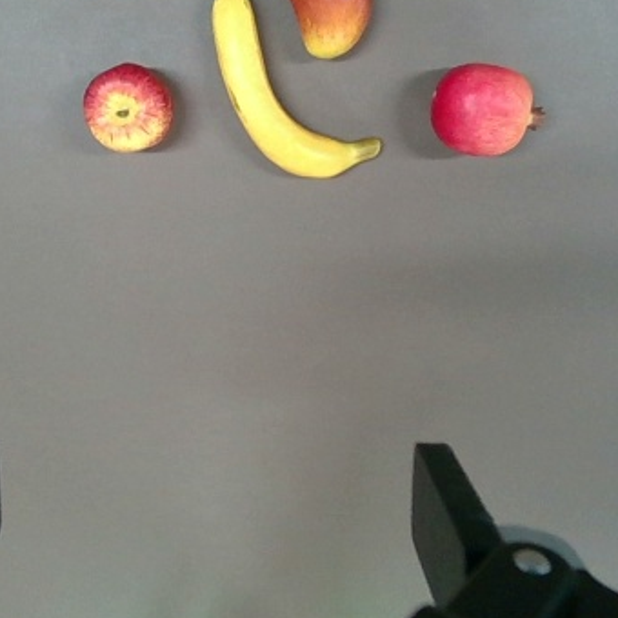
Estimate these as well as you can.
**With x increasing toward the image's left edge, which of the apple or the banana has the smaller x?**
the banana

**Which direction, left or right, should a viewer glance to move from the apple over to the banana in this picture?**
right

